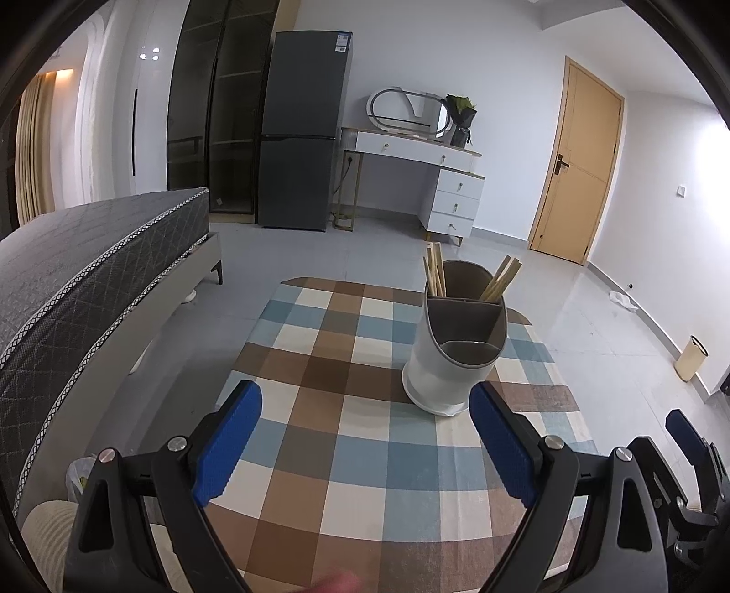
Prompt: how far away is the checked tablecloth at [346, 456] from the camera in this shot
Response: The camera is 293 mm from the checked tablecloth at [346, 456].

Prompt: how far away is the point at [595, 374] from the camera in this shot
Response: The camera is 974 mm from the point at [595, 374].

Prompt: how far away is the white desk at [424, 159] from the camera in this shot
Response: The camera is 1581 mm from the white desk at [424, 159].

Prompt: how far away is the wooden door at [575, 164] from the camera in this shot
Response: The camera is 1872 mm from the wooden door at [575, 164].

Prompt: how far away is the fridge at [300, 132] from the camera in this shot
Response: The camera is 1427 mm from the fridge at [300, 132].

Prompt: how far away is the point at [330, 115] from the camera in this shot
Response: The camera is 1372 mm from the point at [330, 115].

